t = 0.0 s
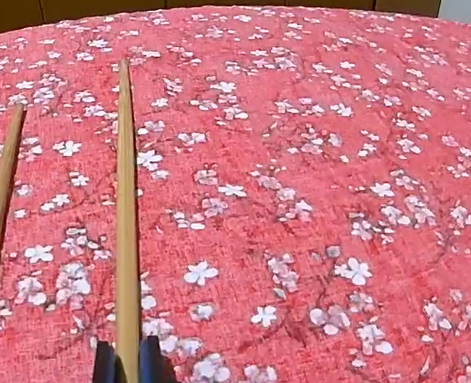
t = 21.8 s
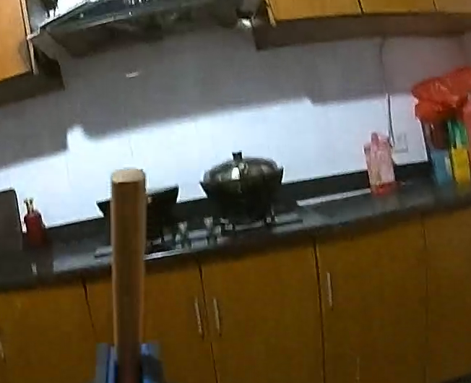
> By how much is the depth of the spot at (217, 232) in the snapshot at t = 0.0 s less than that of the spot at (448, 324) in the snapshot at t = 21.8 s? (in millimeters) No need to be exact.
1326
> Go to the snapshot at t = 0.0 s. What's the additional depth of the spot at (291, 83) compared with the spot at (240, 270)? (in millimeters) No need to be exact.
101
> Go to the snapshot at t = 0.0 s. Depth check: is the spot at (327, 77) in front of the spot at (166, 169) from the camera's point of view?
No.
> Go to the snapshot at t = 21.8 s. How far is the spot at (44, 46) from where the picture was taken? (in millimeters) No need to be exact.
1562
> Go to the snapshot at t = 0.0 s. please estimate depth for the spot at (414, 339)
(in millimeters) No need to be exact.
137
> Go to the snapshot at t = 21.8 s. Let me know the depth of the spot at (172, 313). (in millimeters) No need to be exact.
1375
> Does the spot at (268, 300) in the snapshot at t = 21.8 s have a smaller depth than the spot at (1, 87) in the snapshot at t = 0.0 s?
No.
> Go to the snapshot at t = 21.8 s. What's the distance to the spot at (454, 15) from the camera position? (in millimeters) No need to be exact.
1702
